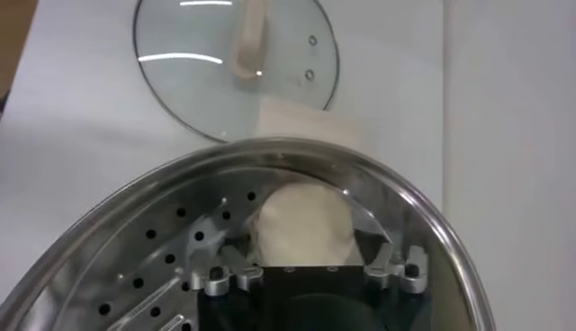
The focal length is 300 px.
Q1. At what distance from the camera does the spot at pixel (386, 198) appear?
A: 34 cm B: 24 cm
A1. B

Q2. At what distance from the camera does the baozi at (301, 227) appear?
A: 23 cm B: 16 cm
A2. A

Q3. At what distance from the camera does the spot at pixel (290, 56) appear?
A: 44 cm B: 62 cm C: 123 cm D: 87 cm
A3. A

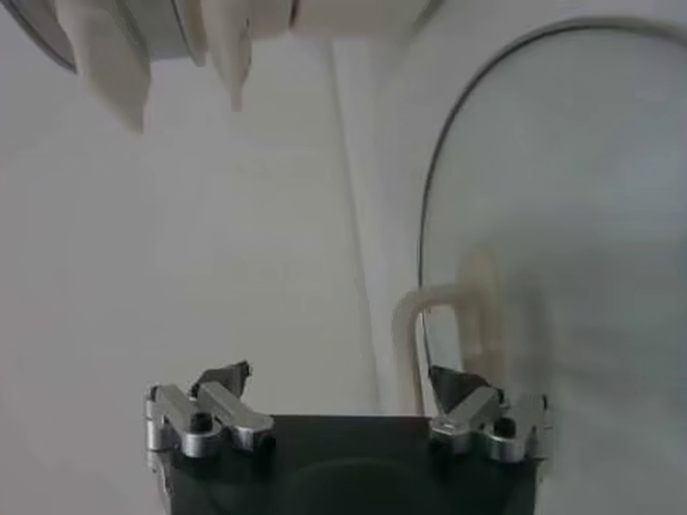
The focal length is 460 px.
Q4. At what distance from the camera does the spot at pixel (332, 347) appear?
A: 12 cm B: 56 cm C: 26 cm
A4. B

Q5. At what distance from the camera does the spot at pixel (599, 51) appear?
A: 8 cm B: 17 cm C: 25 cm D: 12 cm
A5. B

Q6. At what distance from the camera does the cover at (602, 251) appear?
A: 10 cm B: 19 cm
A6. B

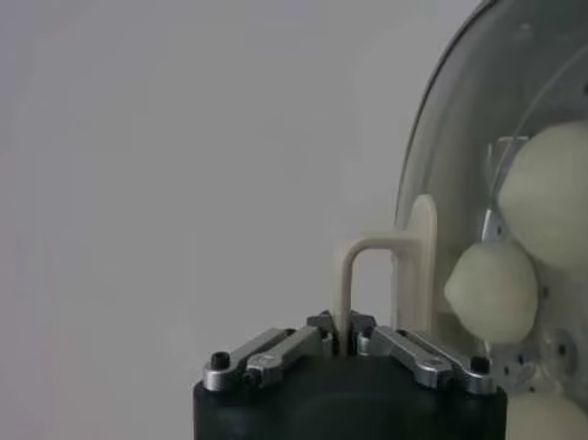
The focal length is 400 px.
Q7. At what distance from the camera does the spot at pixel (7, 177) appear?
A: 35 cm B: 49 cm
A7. B

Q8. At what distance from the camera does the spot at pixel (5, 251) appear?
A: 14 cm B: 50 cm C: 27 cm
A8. B

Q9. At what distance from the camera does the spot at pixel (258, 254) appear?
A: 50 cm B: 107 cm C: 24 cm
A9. A

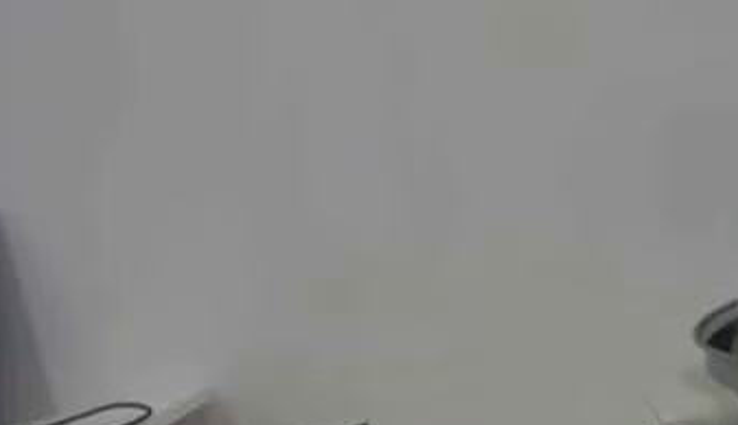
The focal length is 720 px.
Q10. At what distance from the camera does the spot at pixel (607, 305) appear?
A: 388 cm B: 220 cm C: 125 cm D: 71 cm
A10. D

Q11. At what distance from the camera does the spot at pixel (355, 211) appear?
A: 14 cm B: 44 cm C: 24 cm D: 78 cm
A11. D

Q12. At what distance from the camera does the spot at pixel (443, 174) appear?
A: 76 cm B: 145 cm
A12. A

